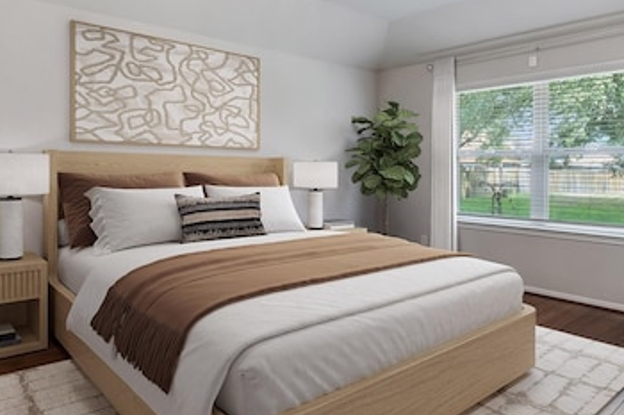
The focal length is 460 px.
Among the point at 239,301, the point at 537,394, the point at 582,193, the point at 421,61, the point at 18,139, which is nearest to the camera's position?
the point at 239,301

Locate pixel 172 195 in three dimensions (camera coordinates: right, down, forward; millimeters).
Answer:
(-939, -93, 2995)

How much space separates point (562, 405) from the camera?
2360mm

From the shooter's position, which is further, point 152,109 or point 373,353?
point 152,109

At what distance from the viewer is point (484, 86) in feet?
15.1

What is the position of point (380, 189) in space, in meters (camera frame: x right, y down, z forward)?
(0.68, -0.20, 4.77)

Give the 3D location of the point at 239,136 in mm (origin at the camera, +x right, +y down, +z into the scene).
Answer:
(-670, -662, 4105)

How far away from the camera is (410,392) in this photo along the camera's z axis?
1852 millimetres

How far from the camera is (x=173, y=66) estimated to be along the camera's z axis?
361 cm

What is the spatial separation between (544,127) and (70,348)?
422cm

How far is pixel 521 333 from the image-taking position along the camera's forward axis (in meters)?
2.48

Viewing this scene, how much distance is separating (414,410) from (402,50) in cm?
393

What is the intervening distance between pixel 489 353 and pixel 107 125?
2871 millimetres

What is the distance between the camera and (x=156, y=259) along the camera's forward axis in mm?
2306

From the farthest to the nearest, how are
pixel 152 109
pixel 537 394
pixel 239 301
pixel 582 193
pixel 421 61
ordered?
pixel 421 61 → pixel 582 193 → pixel 152 109 → pixel 537 394 → pixel 239 301

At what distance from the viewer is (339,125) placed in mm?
5063

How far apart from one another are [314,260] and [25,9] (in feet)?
8.45

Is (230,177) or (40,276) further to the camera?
(230,177)

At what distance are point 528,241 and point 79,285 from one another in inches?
148

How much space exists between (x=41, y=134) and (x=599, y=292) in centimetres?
448

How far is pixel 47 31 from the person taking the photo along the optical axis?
2983 millimetres

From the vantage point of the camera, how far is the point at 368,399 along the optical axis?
1677 millimetres

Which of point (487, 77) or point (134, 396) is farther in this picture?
point (487, 77)
